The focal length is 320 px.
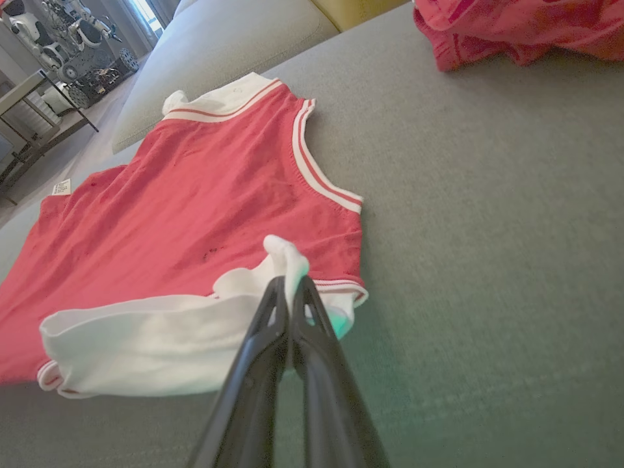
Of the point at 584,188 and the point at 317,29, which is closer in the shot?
the point at 584,188

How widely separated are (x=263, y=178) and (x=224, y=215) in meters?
0.044

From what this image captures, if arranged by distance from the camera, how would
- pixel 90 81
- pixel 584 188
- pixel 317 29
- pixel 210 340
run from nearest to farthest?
pixel 210 340
pixel 584 188
pixel 317 29
pixel 90 81

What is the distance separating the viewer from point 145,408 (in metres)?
0.205

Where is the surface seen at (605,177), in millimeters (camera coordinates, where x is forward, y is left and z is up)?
(181, -158, 30)

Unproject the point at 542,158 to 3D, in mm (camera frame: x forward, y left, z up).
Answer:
(201, -137, 44)

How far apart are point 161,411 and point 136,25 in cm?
406.5

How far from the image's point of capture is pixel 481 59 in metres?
0.275

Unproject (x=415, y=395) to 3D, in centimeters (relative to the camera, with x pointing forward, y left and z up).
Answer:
(16.0, -5.2, -8.2)

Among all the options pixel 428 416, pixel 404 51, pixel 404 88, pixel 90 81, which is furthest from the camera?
pixel 90 81

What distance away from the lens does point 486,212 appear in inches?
7.66

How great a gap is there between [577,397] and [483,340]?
1.65 inches

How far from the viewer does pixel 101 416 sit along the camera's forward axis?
0.212 m

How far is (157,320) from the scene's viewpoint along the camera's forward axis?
0.125 m

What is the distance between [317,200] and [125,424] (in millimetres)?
208

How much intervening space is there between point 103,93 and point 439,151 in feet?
11.717

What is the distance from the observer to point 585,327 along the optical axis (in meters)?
0.149

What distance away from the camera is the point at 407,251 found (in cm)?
19.7

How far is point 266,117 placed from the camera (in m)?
0.312

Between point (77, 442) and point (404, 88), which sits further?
point (404, 88)

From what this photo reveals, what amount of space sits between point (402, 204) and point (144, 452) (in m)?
0.238

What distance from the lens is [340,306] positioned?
149 mm
